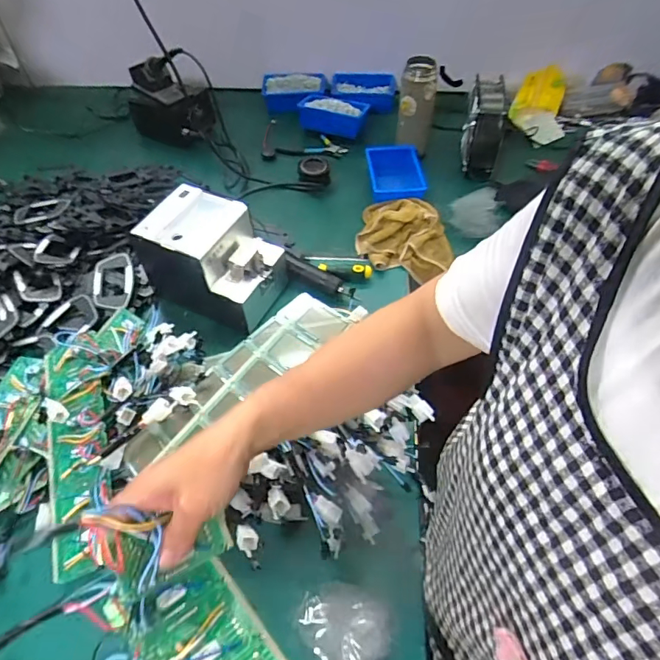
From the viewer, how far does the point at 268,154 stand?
3.370 ft

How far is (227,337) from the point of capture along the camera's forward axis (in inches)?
30.26

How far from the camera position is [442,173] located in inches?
41.17

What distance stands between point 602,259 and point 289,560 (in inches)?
17.68

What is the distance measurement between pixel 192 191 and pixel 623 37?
1.326m

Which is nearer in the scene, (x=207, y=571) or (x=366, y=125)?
(x=207, y=571)

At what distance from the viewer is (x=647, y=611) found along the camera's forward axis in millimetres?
212

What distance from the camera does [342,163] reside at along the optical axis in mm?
1017

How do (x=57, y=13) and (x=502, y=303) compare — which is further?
(x=57, y=13)

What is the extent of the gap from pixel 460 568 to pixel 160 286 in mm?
570

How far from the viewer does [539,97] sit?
1.013 metres

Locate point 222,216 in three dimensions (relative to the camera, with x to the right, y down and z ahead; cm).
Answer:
(-15.6, -16.5, 69.8)

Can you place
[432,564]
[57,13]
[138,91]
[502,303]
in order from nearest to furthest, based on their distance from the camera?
[502,303] → [432,564] → [138,91] → [57,13]

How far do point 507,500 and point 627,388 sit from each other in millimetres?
106

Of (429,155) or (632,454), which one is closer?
(632,454)

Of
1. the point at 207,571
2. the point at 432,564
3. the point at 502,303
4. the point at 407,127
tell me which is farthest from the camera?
the point at 407,127

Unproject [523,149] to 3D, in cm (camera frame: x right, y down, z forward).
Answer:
(41.1, -38.3, 101.7)

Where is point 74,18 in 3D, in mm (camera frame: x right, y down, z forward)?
(-695, -847, 1300)

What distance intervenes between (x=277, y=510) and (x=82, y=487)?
0.792 ft

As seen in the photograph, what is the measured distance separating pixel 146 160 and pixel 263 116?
0.296 metres

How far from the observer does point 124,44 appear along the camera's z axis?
1.394 metres

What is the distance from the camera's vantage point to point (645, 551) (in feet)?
0.705

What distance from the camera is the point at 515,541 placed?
0.948 ft
